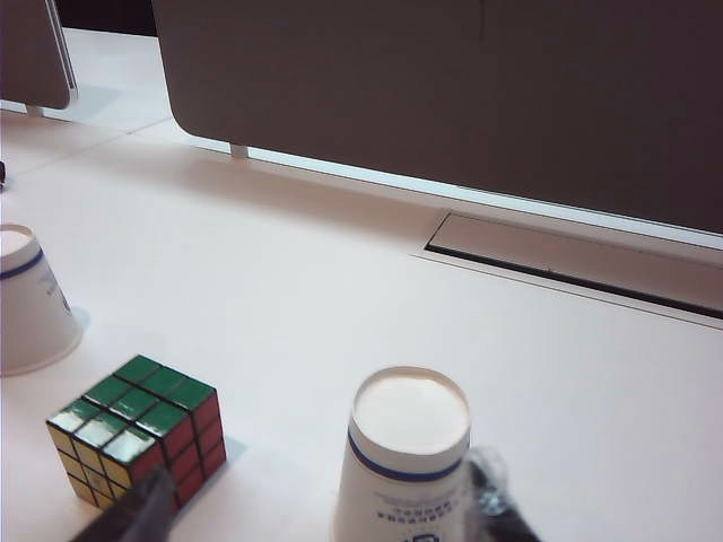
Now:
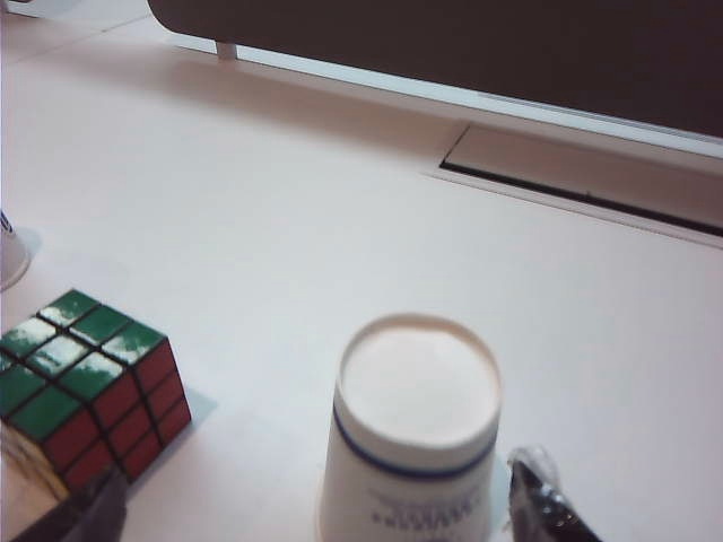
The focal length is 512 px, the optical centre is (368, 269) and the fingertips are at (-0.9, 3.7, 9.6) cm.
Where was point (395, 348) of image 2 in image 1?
[393, 390]
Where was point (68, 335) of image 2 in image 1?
[140, 389]
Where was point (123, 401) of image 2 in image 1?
[183, 439]
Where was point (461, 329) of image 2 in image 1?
[440, 376]
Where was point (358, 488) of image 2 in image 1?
[367, 492]
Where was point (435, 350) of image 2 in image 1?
[422, 392]
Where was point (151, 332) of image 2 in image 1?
[204, 386]
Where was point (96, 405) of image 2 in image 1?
[166, 440]
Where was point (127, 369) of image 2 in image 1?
[188, 414]
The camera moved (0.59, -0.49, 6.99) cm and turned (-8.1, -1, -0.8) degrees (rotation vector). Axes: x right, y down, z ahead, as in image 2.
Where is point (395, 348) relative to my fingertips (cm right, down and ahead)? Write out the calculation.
In image 1: (393, 390)
Lens distortion: small
Without the rotation = (393, 390) rotated by (8.1, 1, 0.8) degrees = (400, 316)
Shift in y = 316 - 348 = -32 px
Pixels from centre = 316 - 269 = 47 px
Depth = (focal length * move down - pixels from centre * move ahead) / shift = (512 * (-0.49) - 47 * 6.99) / (-32) = (-250.88 - 328.53) / (-32) = -579.41 / (-32) = 18.1 cm
Right of the camera = (x - centre x) * depth / focal length = (395 - 368) * 18.1 / 512 = 1.0 cm
Down from the camera = (y - centre y) * depth / focal length = (348 - 269) * 18.1 / 512 = 2.8 cm
From the fingertips = (right, down, depth) - fingertips = (1.0, 2.8, 18.1) - (-0.9, 3.7, 9.6) = (1.9, -0.9, 8.5) cm
Is that point where the fingertips would close? no
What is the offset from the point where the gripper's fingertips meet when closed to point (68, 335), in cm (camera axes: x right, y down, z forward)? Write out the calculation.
In image 1: (140, 389)
Lens distortion: small
Without the rotation = (140, 389) rotated by (8.1, 1, 0.8) degrees = (154, 311)
Shift in x = 154 - 68 = 86 px
Pixels from centre = 154 - 368 = -214 px
Depth = (focal length * move right - pixels from centre * move ahead) / shift = (512 * 0.59 - (-214) * 6.99) / 86 = (302.08 - (-1495.86)) / 86 = 1797.94 / 86 = 20.9 cm
Right of the camera = (x - centre x) * depth / focal length = (68 - 368) * 20.9 / 512 = -12.2 cm
Down from the camera = (y - centre y) * depth / focal length = (335 - 269) * 20.9 / 512 = 2.7 cm
From the fingertips = (right, down, depth) - fingertips = (-12.2, 2.7, 20.9) - (-0.9, 3.7, 9.6) = (-11.3, -1.0, 11.3) cm
Is that point where the fingertips would close? no
